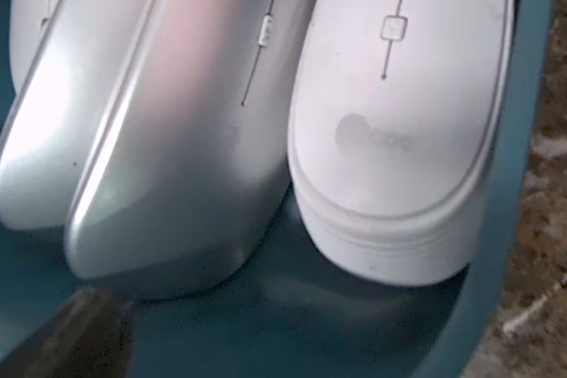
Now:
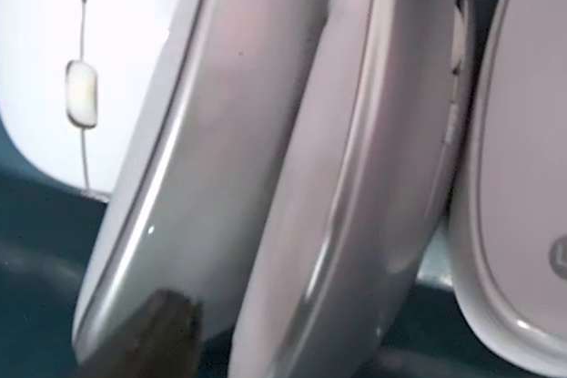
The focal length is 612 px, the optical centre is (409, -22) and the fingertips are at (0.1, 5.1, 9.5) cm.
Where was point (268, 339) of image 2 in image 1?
[92, 167]
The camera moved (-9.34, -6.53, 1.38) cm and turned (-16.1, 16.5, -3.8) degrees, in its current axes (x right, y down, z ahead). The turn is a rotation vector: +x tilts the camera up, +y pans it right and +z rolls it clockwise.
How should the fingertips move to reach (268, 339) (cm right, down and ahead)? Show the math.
Match in image 1: (92, 167)
Lens distortion: small
With the camera's turn undone = (92, 167) rotated by (16.1, -16.5, 3.8) degrees = (-165, -21)
Parallax in x = -165 - 268 = -433 px
Pixels from centre = -165 - 409 = -574 px
Depth = (focal length * move right - pixels from centre * move ahead) / parallax = (612 * (-9.34) - (-574) * 1.38) / (-433) = (-5716.08 - (-792.12)) / (-433) = -4923.96 / (-433) = 11.4 cm
Right of the camera: about -2.6 cm
Down from the camera: about 6.3 cm
From the fingertips = (right, down, depth) - fingertips = (-2.6, 6.3, 11.4) - (0.1, 5.1, 9.5) = (-2.7, 1.2, 1.9) cm
Between the fingers? no
